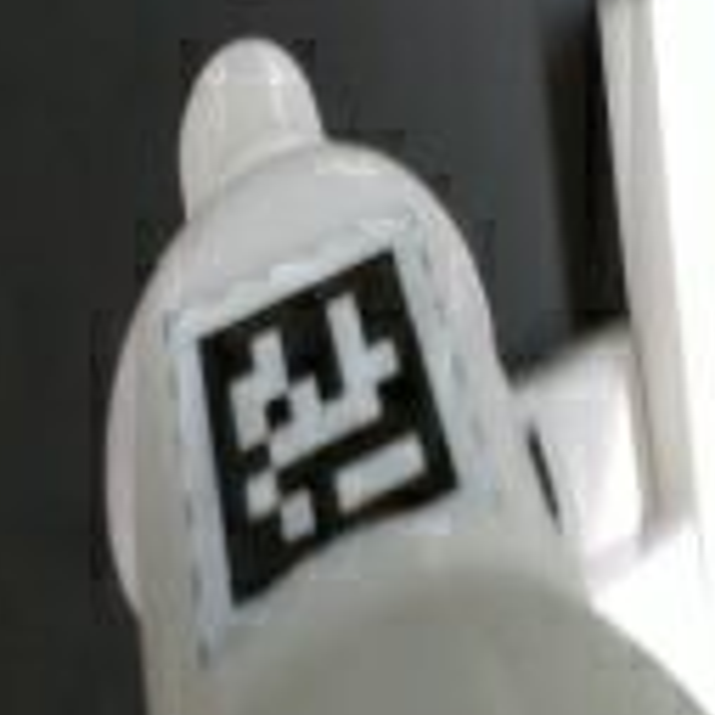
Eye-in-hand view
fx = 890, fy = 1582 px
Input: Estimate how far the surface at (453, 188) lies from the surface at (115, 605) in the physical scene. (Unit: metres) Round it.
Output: 0.11 m
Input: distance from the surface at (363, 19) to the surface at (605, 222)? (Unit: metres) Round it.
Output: 0.08 m
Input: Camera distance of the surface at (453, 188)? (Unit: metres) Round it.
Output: 0.25 m
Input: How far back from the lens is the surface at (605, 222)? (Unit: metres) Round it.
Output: 0.25 m
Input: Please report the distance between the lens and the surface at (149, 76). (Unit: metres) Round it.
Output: 0.23 m
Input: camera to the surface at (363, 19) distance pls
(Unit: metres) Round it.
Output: 0.24 m
